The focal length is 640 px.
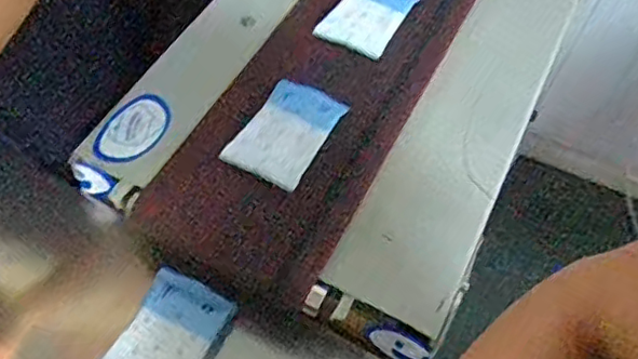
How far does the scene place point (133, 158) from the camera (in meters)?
0.671

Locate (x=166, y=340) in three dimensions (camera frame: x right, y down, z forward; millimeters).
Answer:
(-146, 153, 607)

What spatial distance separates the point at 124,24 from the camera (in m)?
0.938

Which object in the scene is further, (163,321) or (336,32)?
(336,32)

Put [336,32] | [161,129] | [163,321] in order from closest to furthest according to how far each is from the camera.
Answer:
1. [163,321]
2. [161,129]
3. [336,32]

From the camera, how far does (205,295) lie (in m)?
0.648

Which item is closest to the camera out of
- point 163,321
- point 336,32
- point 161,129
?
point 163,321

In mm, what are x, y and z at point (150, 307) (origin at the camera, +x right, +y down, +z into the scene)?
(-166, 126, 623)

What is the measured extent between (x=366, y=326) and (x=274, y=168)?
0.183 metres

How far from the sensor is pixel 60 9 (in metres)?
0.930

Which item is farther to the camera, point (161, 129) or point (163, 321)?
point (161, 129)

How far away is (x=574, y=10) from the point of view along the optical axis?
140.1 cm

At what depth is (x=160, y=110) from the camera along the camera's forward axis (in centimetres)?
70.7

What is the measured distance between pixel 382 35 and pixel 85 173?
0.383 metres

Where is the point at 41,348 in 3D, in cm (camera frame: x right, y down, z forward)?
(-44.8, 27.2, 101.2)

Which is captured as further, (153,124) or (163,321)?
(153,124)

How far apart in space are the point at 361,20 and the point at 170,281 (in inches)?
15.51

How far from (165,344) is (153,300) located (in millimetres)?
47

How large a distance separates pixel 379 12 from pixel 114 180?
1.263 ft

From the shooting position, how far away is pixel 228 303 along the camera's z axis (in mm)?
650

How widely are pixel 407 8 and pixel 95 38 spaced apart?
1.512 feet

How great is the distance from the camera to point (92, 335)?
1023 mm

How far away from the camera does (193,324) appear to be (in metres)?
0.618
